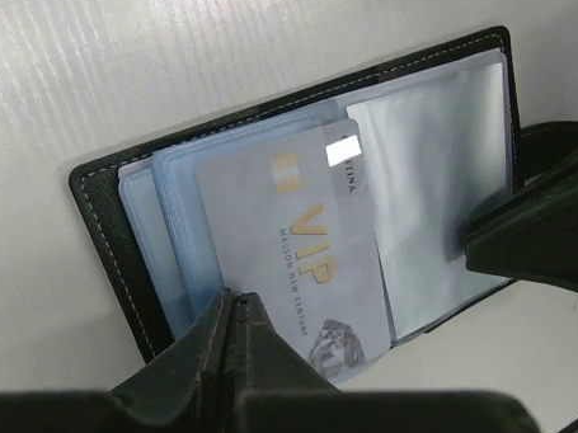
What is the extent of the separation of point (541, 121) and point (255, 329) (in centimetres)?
16.2

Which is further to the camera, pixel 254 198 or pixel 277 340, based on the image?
pixel 254 198

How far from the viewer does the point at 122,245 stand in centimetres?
13.9

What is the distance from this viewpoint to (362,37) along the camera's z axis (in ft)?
0.544

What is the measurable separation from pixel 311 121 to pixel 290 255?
42 millimetres

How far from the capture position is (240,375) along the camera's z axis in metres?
0.080

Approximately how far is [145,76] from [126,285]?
6.0cm

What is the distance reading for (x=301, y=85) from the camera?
0.160m

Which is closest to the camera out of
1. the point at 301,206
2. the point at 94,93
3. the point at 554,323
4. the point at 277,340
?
the point at 277,340

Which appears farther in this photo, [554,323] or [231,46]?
[554,323]

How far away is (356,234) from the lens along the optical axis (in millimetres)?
166

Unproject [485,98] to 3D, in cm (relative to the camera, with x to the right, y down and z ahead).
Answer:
(7.3, -4.4, 19.2)

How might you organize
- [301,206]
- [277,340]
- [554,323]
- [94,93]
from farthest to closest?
[554,323] > [301,206] > [94,93] > [277,340]

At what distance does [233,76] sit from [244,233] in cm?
4.7

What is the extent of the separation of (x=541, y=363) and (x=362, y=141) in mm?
153

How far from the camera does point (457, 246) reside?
0.647 feet

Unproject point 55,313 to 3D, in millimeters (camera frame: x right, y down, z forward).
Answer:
(-68, 28, 139)

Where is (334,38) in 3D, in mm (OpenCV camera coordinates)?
(14, -56, 162)

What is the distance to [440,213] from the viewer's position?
191 mm

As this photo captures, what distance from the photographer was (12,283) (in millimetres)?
133

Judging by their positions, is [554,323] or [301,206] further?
[554,323]

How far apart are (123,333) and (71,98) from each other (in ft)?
0.230

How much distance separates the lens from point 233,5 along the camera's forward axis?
14.6 centimetres
